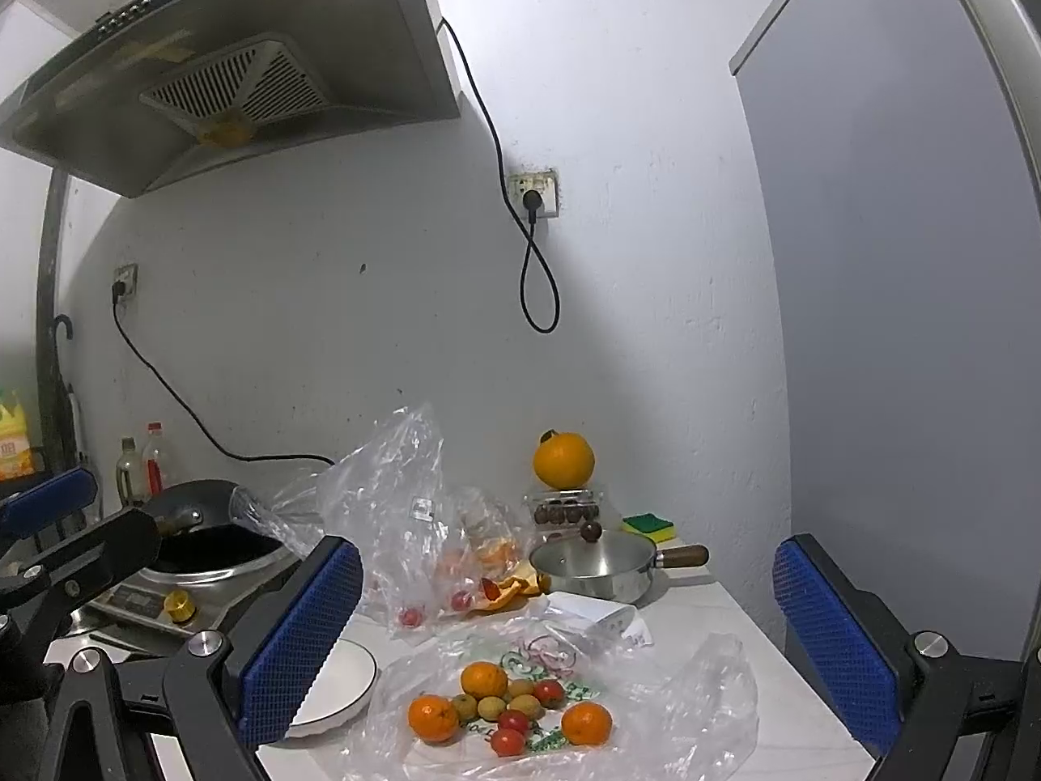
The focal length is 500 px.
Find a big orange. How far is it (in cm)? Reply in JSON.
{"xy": [564, 460], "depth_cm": 76.2}
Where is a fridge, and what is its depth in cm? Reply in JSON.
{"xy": [939, 349], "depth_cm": 38.2}
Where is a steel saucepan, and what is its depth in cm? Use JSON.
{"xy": [599, 567], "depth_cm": 62.0}
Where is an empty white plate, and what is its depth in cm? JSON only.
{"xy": [340, 681], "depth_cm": 42.3}
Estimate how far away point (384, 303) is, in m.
0.873
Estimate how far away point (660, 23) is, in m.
0.883
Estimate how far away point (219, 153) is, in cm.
81.7
